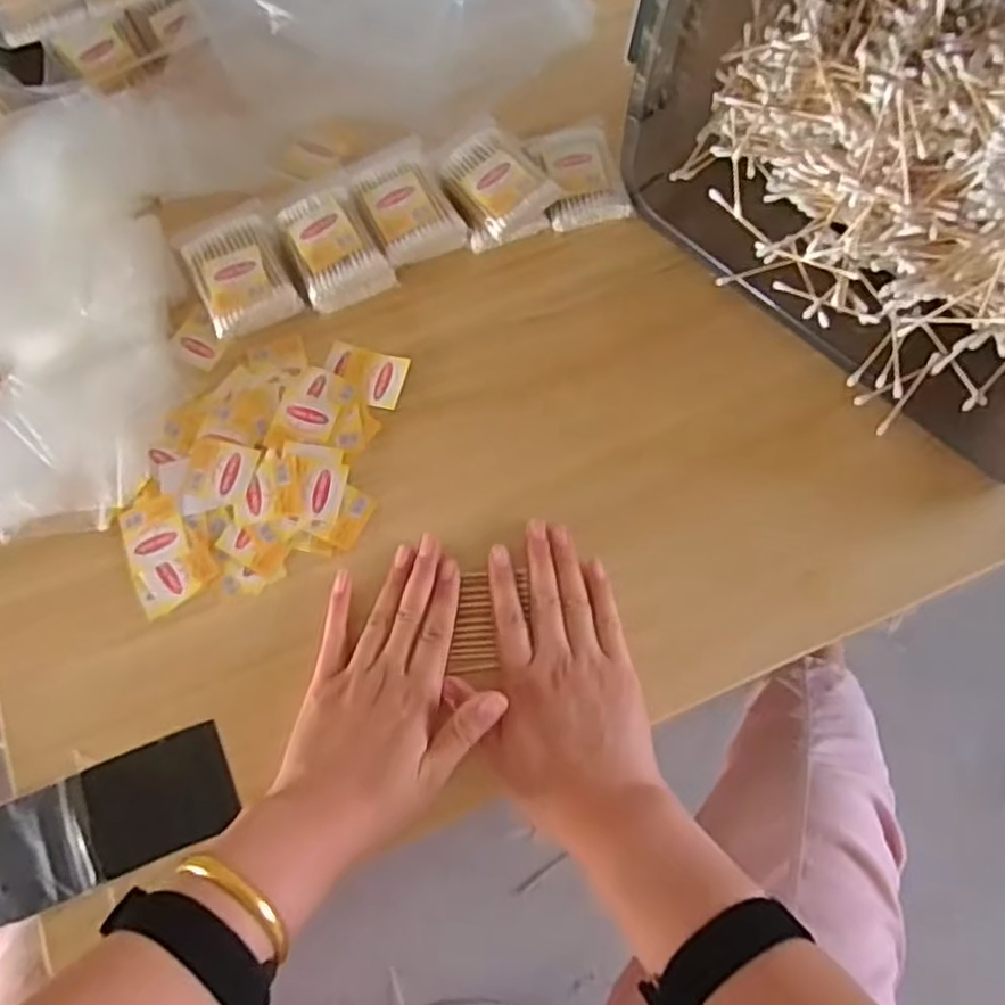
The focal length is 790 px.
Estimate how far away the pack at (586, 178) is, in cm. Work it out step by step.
Opposite edges: (565, 129), (593, 226)
Actual span ≈ 7.4 cm
Apparent span = √((593 − 565)² + (226 − 129)²) = 101 px
Distance = focal length × actual span ÷ apparent span = 790 × 7.4 ÷ 101 = 57.9 cm
